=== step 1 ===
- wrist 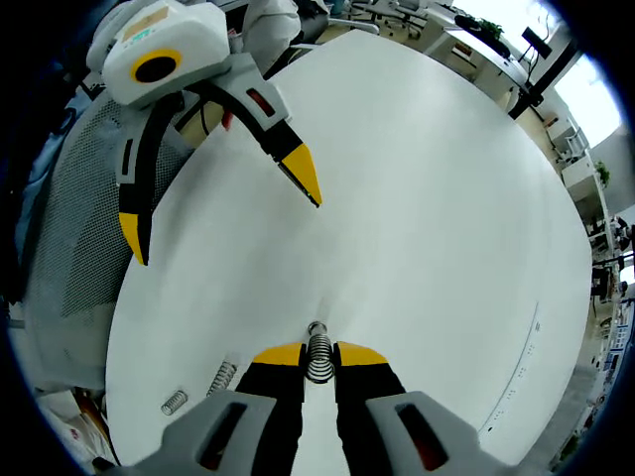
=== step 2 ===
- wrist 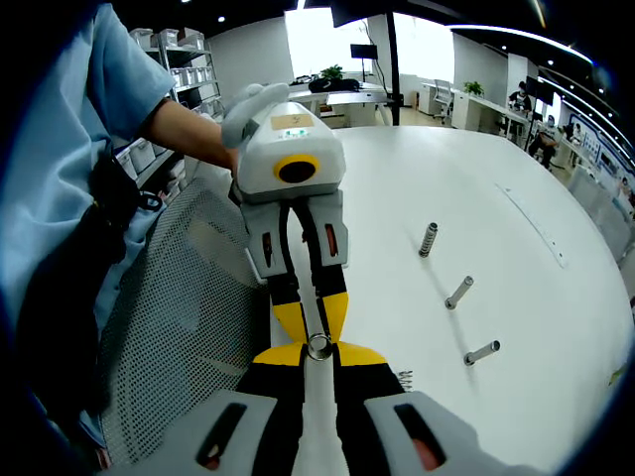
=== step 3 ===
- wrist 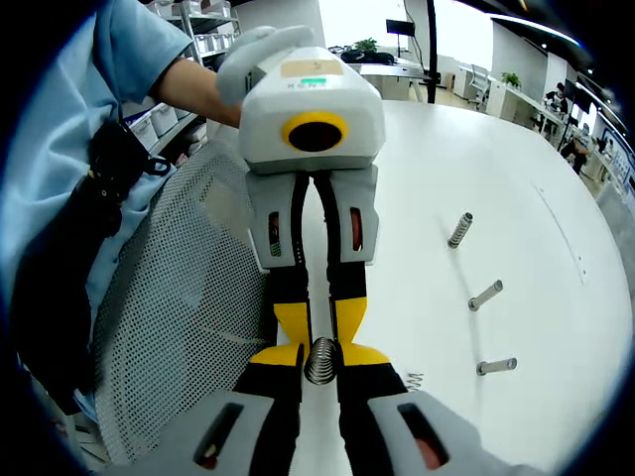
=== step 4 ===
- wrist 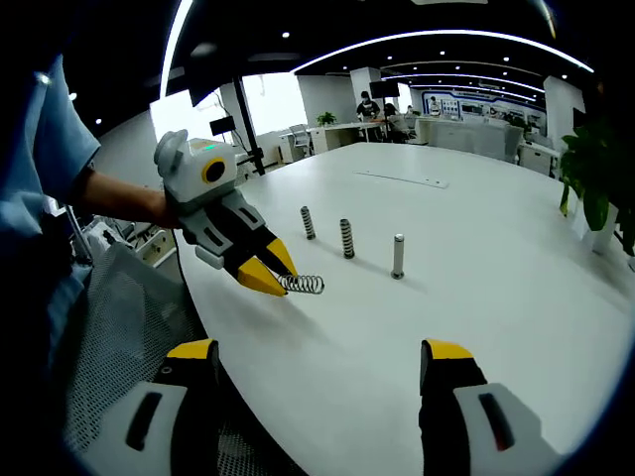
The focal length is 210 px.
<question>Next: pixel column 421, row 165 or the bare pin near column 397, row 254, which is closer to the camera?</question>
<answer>the bare pin near column 397, row 254</answer>
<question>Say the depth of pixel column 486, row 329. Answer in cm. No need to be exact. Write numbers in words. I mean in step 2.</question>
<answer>nineteen centimetres</answer>
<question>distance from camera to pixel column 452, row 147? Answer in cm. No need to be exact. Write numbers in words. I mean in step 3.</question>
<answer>thirty-eight centimetres</answer>
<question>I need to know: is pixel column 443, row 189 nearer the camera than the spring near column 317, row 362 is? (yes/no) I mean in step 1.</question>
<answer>no</answer>
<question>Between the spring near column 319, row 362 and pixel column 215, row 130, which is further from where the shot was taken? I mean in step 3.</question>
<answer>pixel column 215, row 130</answer>
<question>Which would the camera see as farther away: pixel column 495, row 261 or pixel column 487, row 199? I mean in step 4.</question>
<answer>pixel column 487, row 199</answer>
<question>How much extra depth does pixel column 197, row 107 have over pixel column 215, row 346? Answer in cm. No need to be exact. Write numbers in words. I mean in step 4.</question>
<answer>three hundred two centimetres</answer>
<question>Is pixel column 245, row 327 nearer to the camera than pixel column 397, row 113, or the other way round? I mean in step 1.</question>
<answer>pixel column 245, row 327</answer>
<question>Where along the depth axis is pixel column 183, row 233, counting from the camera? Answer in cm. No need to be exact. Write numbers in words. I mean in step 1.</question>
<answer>nineteen centimetres</answer>
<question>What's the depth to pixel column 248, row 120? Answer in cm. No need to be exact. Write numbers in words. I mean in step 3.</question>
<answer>seven centimetres</answer>
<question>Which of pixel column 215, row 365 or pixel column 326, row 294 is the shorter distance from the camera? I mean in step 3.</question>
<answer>pixel column 215, row 365</answer>
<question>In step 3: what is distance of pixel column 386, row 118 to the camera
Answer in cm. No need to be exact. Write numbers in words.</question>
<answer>forty-eight centimetres</answer>
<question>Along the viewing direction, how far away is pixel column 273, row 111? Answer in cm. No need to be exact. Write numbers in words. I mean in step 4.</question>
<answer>four hundred nineteen centimetres</answer>
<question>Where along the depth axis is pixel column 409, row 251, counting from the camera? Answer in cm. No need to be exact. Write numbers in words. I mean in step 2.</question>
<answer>twenty-nine centimetres</answer>
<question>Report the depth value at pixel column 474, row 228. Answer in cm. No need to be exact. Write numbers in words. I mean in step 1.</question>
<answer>twenty-one centimetres</answer>
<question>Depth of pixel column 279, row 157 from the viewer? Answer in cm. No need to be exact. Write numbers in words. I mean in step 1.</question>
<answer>thirteen centimetres</answer>
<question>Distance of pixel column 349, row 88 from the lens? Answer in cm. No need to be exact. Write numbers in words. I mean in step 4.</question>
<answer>five hundred three centimetres</answer>
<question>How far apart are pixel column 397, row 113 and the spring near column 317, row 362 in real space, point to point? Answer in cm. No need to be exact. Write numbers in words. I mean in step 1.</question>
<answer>thirty centimetres</answer>
